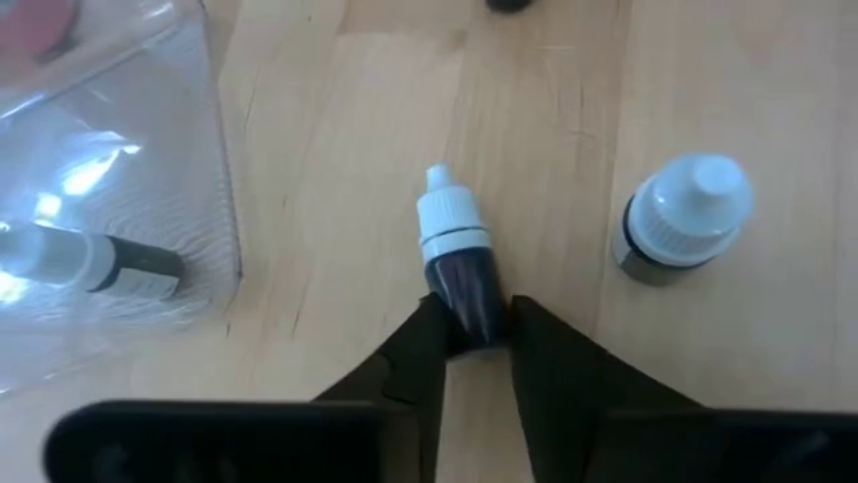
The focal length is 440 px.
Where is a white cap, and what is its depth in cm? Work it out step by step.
Position in the image: (453, 232)
Opposite edges: (418, 217), (475, 202)
Size in pixels = sqrt((475 - 418)**2 + (217 - 202)**2) = 59 px
Physical size ~ 1.5 cm
Depth = focal length * physical size / size in pixels = 440 * 1.5 / 59 = 11.2 cm
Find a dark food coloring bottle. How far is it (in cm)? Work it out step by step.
Position in the image: (463, 279)
Opposite edges: (425, 266), (490, 249)
Size in pixels = sqrt((490 - 425)**2 + (266 - 249)**2) = 67 px
Physical size ~ 1.6 cm
Depth = focal length * physical size / size in pixels = 440 * 1.6 / 67 = 10.5 cm
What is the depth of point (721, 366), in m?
0.093
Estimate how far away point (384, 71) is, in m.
0.135
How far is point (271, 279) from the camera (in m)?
0.129
